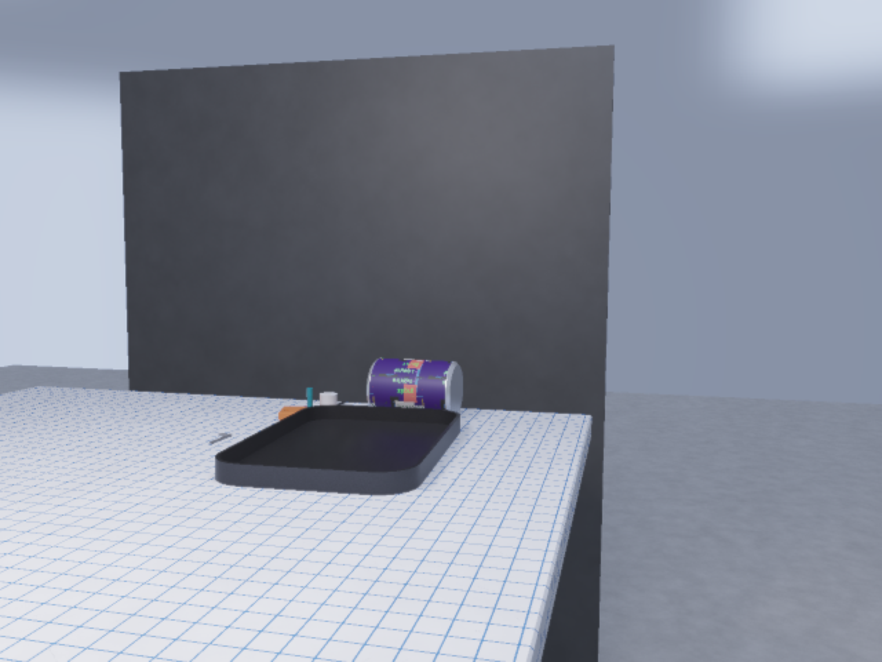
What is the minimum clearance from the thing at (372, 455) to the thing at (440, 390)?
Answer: 0.008m
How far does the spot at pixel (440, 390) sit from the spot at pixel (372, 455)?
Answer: 0.186m
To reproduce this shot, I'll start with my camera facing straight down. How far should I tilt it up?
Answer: 85°
